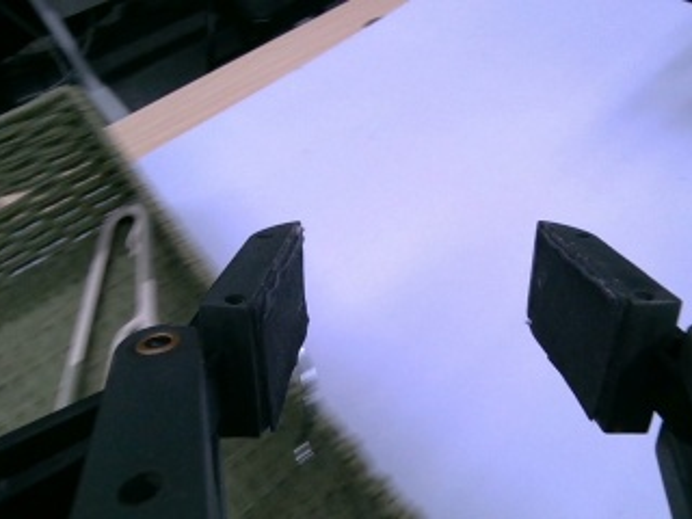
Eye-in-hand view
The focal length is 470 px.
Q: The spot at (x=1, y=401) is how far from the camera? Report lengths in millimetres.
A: 328
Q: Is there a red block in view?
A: Nope
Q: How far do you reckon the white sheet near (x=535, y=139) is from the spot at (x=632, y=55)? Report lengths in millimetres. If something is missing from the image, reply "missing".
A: 182
